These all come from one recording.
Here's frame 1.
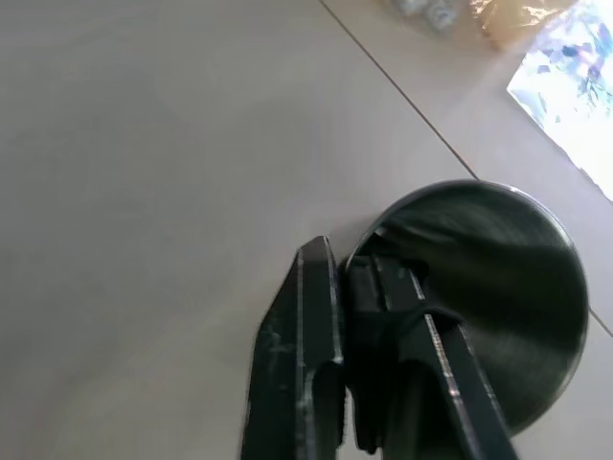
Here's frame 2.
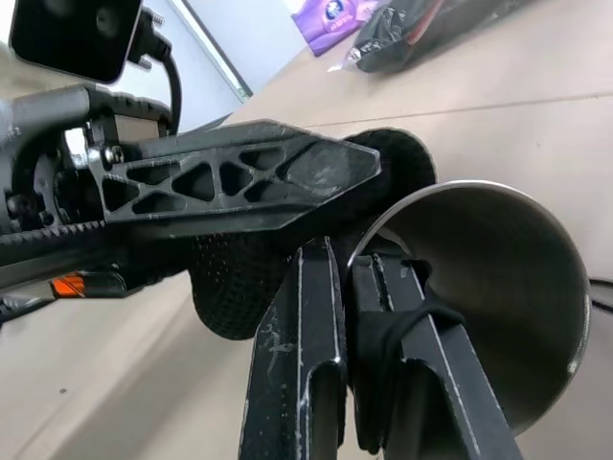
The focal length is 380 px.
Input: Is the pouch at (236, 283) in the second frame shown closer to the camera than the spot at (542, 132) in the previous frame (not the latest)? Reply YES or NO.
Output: YES
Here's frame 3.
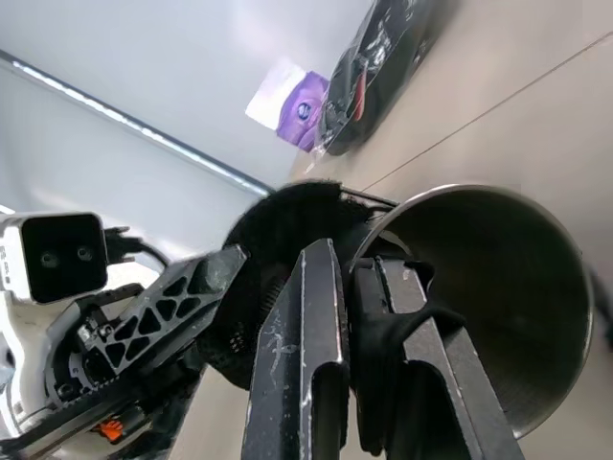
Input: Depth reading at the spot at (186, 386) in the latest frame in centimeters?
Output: Roughly 14.3 cm
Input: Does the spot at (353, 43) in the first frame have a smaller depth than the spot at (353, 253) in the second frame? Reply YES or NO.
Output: NO
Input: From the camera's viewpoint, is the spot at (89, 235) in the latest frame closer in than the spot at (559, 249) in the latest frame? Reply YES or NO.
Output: NO
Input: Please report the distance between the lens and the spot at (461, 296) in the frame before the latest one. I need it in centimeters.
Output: Roughly 12.2 cm
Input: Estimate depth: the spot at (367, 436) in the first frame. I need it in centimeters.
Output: Roughly 6.8 cm
